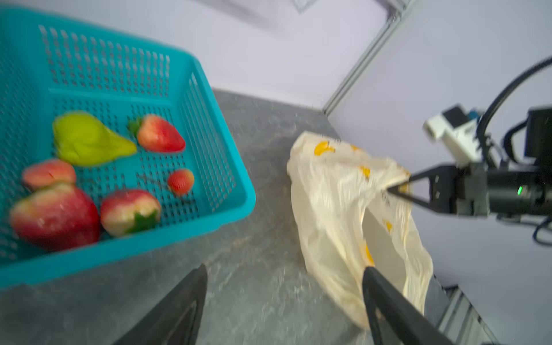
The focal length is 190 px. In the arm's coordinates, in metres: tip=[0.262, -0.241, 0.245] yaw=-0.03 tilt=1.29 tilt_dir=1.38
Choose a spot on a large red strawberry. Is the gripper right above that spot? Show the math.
Large red strawberry: pixel (158, 135)
Where the gripper would land: (187, 341)
Offset right in the picture: about -0.130 m
Offset up in the picture: about 0.236 m
Picture right, in the arm's axes = (cos(yaw), sin(yaw)) = (cos(-0.03), sin(-0.03)) = (1.000, -0.030)
Picture up, in the arm's axes = (-sin(yaw), cos(yaw)) = (0.030, 1.000)
Move = offset right * picture right + offset up * picture up = -0.130 * (1.000, -0.030) + 0.236 * (0.030, 1.000) = (-0.123, 0.240) m
Goal = tip + move = (0.262, -0.241) + (-0.123, 0.240) = (0.139, -0.001) m
Length of the move = sqrt((-0.123)^2 + 0.240^2) = 0.270 m
Lined up (within 0.02 m)? 0.270 >= 0.02, so no
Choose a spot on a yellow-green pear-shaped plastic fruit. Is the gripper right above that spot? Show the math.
Yellow-green pear-shaped plastic fruit: pixel (89, 145)
Where the gripper would land: (187, 341)
Offset right in the picture: about -0.190 m
Offset up in the picture: about 0.176 m
Picture right, in the arm's axes = (cos(yaw), sin(yaw)) = (cos(-0.03), sin(-0.03)) = (1.000, -0.030)
Picture up, in the arm's axes = (-sin(yaw), cos(yaw)) = (0.030, 1.000)
Move = offset right * picture right + offset up * picture up = -0.190 * (1.000, -0.030) + 0.176 * (0.030, 1.000) = (-0.185, 0.182) m
Goal = tip + move = (0.262, -0.241) + (-0.185, 0.182) = (0.077, -0.059) m
Length of the move = sqrt((-0.185)^2 + 0.182^2) = 0.260 m
Lined up (within 0.02 m)? 0.260 >= 0.02, so no
